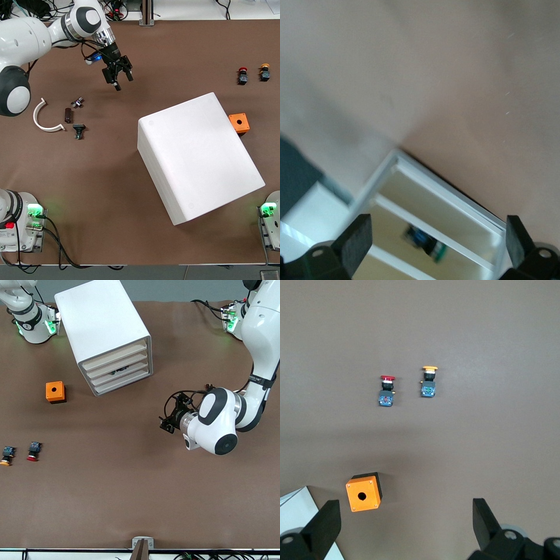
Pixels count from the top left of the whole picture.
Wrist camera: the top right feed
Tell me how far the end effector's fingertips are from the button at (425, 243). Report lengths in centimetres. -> 26.6
